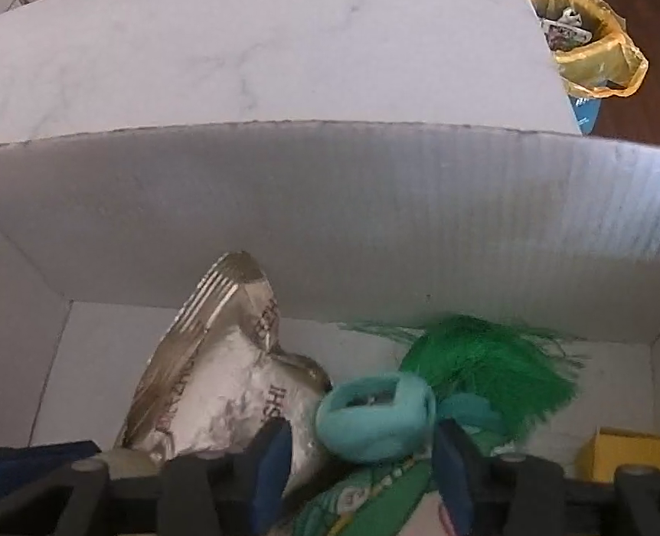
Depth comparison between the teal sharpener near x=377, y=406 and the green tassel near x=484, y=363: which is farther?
green tassel
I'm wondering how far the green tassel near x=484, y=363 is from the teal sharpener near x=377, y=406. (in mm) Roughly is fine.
50
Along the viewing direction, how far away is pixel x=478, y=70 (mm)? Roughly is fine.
302
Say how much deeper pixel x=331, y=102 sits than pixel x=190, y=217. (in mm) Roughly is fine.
116
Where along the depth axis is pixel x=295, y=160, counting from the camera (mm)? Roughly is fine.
157
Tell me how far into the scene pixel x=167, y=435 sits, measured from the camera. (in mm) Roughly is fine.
173
